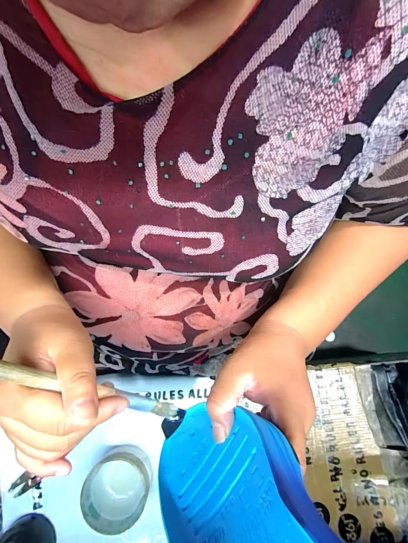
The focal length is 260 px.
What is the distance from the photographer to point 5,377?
14.9 cm

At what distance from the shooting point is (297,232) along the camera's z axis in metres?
0.191

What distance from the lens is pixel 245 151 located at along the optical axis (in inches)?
5.84

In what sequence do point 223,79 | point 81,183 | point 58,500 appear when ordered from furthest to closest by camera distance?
point 58,500
point 81,183
point 223,79

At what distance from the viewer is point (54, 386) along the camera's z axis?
0.540 feet

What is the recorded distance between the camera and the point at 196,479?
183 mm

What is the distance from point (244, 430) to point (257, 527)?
0.060 meters

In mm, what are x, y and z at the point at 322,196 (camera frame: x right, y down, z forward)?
(71, -44, 166)

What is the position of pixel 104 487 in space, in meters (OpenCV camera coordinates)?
(-0.135, 0.294, 0.336)

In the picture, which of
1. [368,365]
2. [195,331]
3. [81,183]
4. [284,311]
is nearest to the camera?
[81,183]

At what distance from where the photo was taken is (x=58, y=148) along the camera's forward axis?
0.537 feet

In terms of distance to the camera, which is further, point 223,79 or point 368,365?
point 368,365

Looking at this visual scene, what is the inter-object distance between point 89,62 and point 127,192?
0.240 ft

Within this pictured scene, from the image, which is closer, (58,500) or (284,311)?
(284,311)

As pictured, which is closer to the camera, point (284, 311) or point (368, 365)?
point (284, 311)

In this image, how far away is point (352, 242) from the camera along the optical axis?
0.904ft

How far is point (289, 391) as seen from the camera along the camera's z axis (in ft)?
0.617

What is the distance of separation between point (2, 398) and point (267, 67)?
9.27 inches

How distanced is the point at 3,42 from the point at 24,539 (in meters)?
0.505

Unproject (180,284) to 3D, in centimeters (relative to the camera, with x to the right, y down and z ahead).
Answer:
(-2.4, 1.3, 26.0)

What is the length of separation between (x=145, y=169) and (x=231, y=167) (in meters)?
0.053

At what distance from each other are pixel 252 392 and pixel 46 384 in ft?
0.478

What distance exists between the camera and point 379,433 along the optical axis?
410 mm
